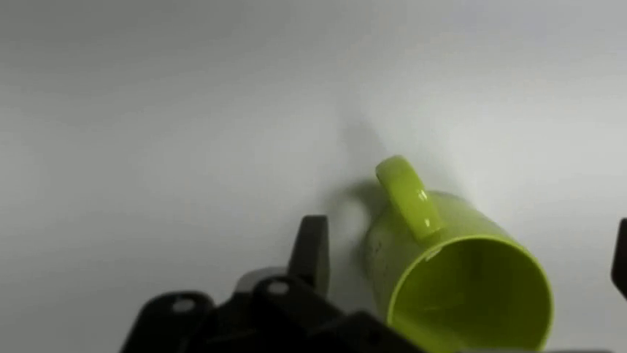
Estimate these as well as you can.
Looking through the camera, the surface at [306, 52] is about 325 millimetres away.
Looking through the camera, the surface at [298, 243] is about 141 millimetres away.
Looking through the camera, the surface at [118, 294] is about 353 millimetres away.
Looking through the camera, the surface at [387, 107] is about 332 millimetres away.
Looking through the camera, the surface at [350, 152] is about 338 millimetres away.
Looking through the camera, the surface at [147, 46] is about 323 millimetres away.
